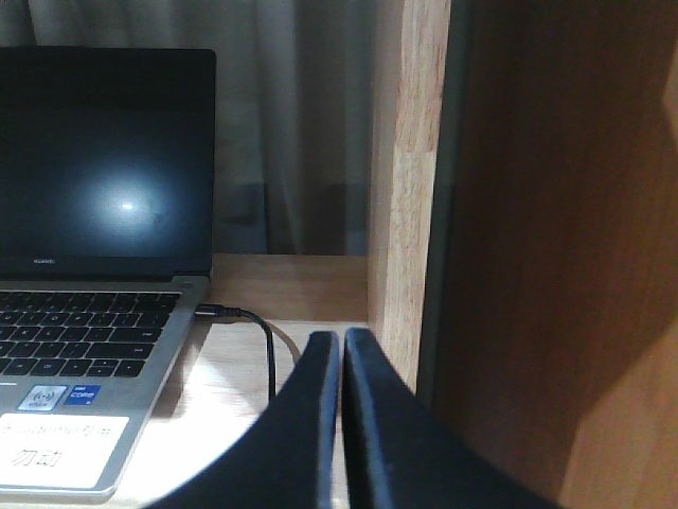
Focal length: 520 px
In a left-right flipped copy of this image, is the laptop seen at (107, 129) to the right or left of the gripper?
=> right
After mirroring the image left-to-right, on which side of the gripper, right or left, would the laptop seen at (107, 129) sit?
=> right
